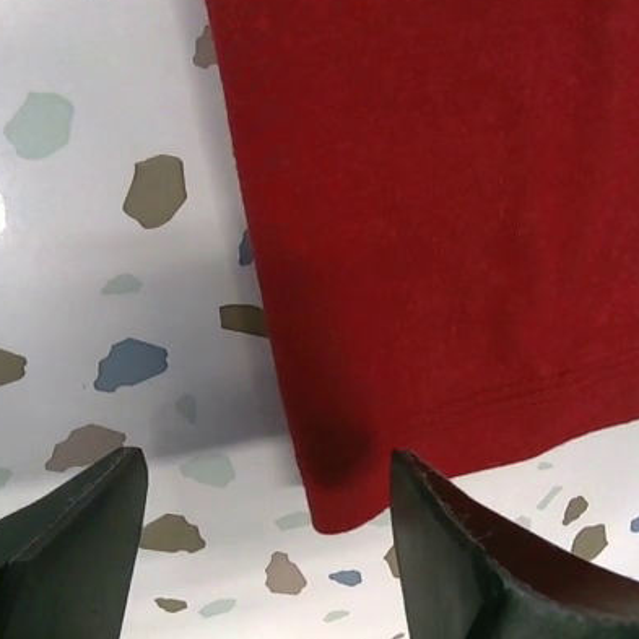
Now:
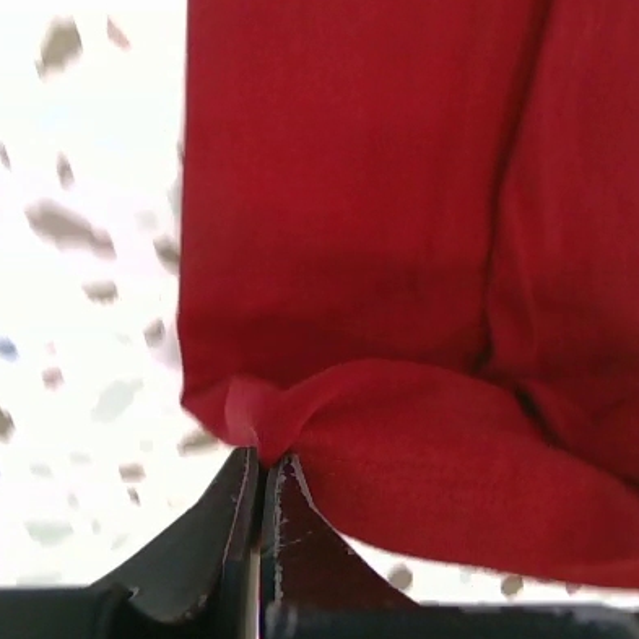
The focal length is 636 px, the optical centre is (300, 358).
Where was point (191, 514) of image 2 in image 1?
on the gripper
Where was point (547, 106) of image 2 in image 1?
out of view
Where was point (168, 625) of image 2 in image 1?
on the gripper
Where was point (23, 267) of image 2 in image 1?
out of view
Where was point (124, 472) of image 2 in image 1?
out of view
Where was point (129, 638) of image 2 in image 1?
on the gripper
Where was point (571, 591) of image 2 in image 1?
out of view
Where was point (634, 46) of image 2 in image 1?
out of view
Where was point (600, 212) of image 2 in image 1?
out of view
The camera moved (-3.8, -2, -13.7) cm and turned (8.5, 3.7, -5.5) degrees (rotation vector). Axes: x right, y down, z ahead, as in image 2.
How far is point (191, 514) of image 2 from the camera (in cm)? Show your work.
Match in image 1: it moves with the camera, so can't triangulate
Depth ≈ 10.2 cm
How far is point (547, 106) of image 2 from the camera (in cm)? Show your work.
Match in image 1: out of view, so can't triangulate
Depth ≈ 24.4 cm
